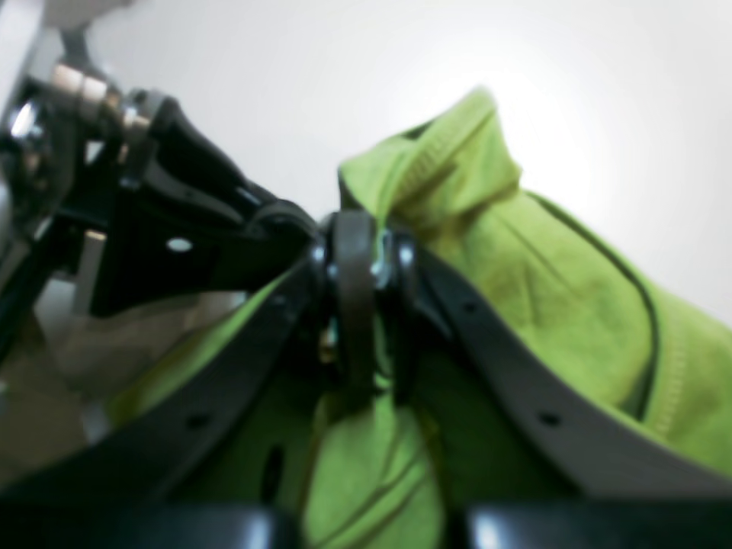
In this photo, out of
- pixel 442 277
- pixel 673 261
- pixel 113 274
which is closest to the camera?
pixel 442 277

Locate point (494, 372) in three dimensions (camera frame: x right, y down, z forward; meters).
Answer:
(0.020, 0.015, 0.065)

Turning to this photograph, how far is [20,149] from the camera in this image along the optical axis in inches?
4.00

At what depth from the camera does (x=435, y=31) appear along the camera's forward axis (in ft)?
0.711

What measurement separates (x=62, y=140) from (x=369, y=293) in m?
0.091

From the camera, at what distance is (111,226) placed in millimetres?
117

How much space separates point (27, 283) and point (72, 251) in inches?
0.61

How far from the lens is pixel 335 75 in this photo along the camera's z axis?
0.723 ft

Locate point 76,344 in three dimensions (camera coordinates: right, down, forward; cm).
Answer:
(-13.8, 3.3, 20.2)

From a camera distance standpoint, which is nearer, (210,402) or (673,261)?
(210,402)

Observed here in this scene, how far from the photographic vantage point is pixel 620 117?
185 mm

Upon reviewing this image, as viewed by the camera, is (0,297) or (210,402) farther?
(0,297)

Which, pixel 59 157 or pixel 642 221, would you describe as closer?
pixel 59 157

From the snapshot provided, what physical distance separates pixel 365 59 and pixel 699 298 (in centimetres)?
18.9

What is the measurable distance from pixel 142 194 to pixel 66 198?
21mm

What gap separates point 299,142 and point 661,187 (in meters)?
0.166

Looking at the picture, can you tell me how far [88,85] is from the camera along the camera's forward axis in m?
0.109

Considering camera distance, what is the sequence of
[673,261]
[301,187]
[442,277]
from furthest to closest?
[301,187] → [673,261] → [442,277]

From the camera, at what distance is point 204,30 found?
0.247 m

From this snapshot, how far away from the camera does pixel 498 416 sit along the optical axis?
0.061 metres

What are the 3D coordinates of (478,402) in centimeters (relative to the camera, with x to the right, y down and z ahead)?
(1.8, 2.1, 6.7)

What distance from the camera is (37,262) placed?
11.2 centimetres
